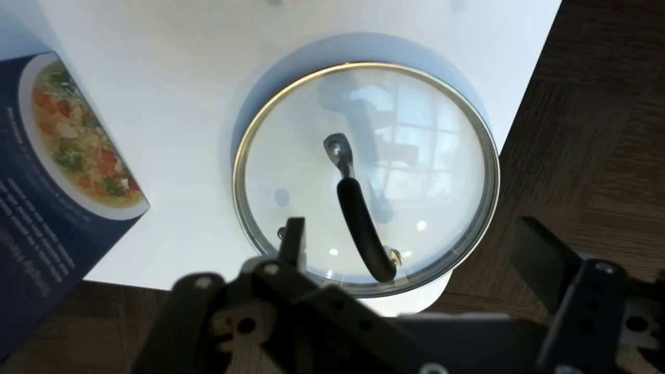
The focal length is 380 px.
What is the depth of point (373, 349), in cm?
7.6
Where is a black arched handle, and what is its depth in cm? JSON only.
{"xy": [375, 255], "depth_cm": 16.4}
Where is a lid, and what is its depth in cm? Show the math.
Pixel: (423, 168)
Edge pixels: (253, 120), (484, 231)
Apparent size = √((484 − 253)² + (231 − 120)²) = 256 px
Real size ≈ 15.9 cm
Depth = focal length × real size ÷ apparent size = 380 × 15.9 ÷ 256 = 23.6 cm
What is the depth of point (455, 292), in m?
1.062
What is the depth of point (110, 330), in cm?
115.5
